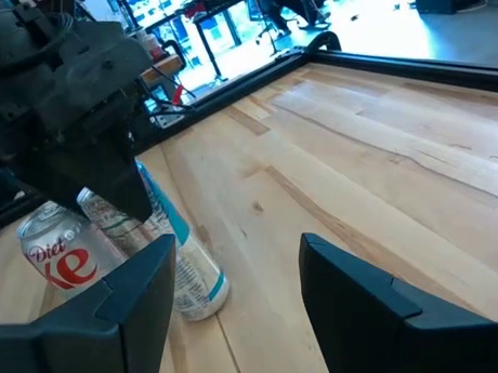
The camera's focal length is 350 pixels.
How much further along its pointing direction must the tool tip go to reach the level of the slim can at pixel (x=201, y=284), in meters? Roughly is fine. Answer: approximately 0.14 meters
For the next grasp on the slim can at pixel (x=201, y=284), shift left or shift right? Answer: left
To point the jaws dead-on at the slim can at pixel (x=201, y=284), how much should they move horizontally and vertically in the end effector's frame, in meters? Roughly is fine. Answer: left 0.02 meters; down 0.11 meters
